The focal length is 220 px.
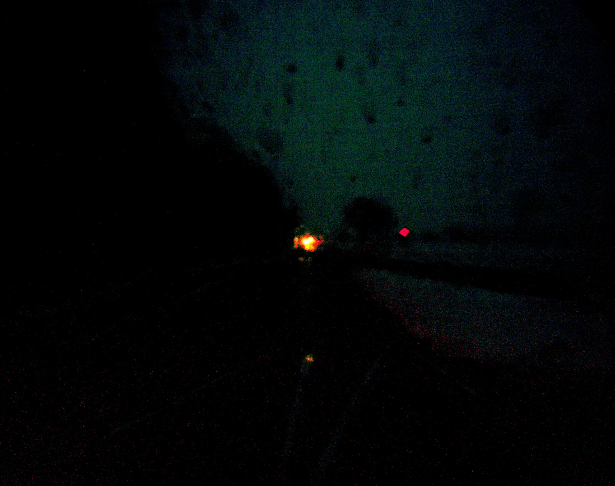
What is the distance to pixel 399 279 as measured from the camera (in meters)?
8.35

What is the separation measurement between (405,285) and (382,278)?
64.9 inches

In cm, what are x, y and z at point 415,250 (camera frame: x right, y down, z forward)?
(1107, 52, 2249)

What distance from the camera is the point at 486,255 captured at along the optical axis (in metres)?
15.6

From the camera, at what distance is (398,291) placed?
6.36m

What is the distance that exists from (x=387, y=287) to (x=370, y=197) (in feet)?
96.2

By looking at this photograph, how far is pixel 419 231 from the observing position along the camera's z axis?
18.4 m

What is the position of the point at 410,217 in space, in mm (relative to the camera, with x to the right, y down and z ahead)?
(8844, -2449, 18703)

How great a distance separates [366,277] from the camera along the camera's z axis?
902 cm

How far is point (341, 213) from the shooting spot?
46367 mm

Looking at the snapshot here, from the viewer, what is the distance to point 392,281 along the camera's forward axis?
783 cm

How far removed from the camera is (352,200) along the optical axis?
131 feet

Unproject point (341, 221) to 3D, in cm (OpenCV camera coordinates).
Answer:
(672, -498, 4479)

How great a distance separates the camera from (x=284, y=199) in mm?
47553
